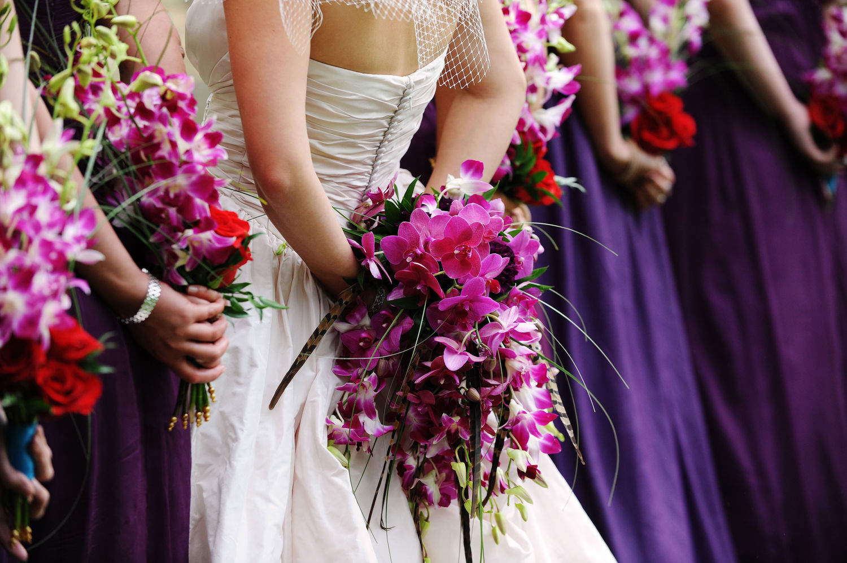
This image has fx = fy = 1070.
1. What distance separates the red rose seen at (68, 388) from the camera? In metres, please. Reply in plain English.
The range from the camera to the red rose seen at (68, 388) is 1.18m.
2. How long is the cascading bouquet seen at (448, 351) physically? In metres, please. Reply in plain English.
The length of the cascading bouquet seen at (448, 351) is about 0.55m.
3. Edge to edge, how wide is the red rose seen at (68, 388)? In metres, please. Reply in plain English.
The red rose seen at (68, 388) measures 0.07m across.
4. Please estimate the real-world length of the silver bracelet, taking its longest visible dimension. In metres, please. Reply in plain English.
The longest visible dimension of the silver bracelet is 0.06m.
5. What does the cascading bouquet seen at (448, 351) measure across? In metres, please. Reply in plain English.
Width-wise, the cascading bouquet seen at (448, 351) comes in at 0.37m.
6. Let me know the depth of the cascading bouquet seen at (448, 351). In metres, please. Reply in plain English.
The z-distance from the camera to the cascading bouquet seen at (448, 351) is 1.54m.
